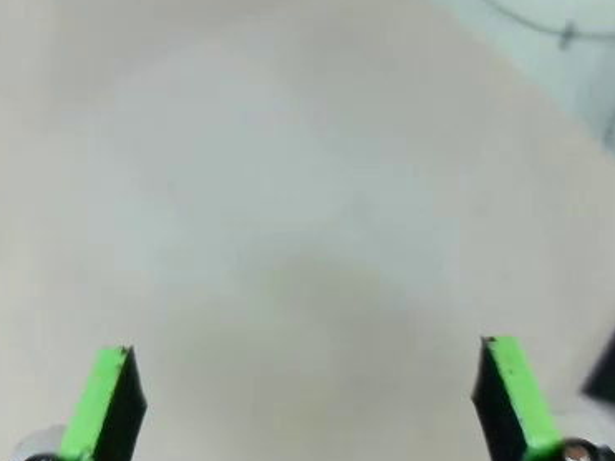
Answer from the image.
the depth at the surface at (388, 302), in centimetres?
37.6 centimetres
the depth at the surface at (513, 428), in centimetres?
10.9 centimetres
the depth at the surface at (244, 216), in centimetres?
36.7 centimetres
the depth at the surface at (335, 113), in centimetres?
37.5 centimetres
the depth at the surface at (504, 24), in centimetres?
132.3 centimetres
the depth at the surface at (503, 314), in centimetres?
38.5 centimetres
